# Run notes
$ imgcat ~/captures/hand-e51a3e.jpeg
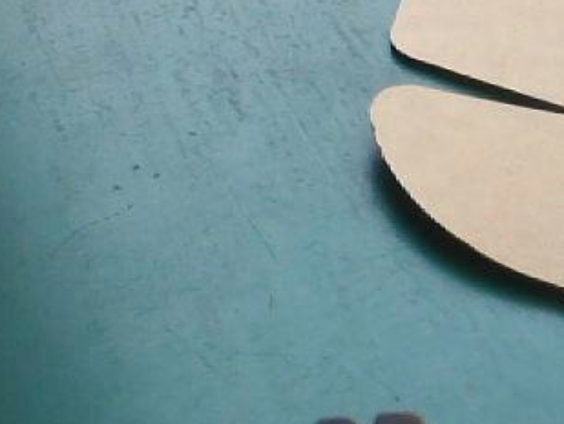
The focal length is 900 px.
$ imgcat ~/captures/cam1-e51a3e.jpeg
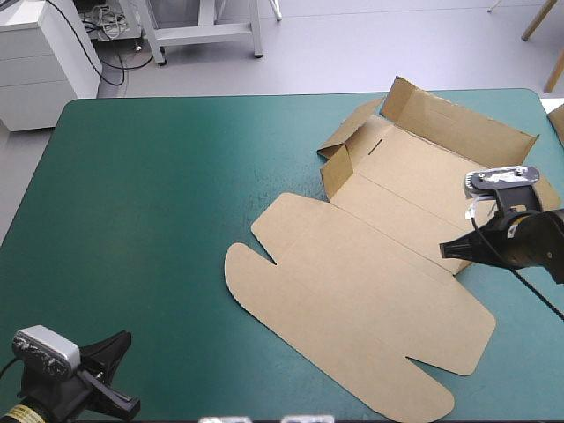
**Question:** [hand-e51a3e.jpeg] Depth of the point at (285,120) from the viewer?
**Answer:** It's about 0.409 metres away.

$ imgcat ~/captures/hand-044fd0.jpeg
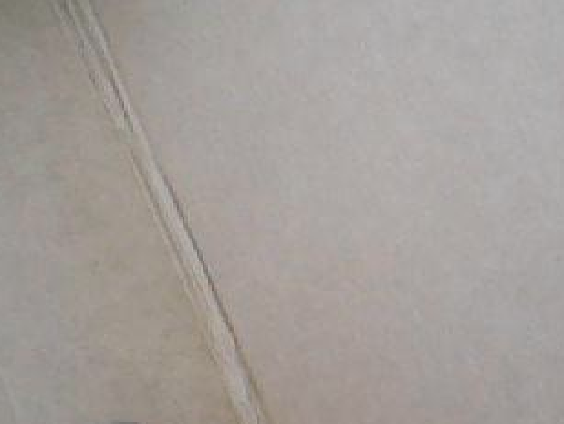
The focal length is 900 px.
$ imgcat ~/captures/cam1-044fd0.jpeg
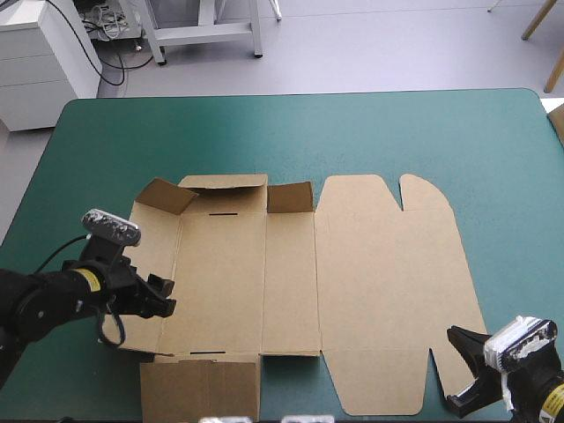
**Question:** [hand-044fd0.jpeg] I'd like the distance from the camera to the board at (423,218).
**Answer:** 0.300 metres or so.

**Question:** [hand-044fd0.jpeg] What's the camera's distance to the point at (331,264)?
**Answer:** About 0.299 metres.

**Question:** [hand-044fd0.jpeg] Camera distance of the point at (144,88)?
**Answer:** Looks like 0.319 metres.

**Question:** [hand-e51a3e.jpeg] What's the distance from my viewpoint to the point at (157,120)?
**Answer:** It's about 0.413 metres away.

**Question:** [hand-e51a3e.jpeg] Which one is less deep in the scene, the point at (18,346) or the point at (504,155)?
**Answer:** Pretty sure it's the point at (18,346).

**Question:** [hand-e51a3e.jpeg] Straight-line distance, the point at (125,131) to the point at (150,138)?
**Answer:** 0.012 metres

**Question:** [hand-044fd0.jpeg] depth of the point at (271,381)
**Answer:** The depth is 0.292 metres.

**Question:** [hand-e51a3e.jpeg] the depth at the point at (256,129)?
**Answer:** Around 0.405 metres.

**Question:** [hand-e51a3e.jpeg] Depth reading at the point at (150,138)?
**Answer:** 0.405 metres from the camera.

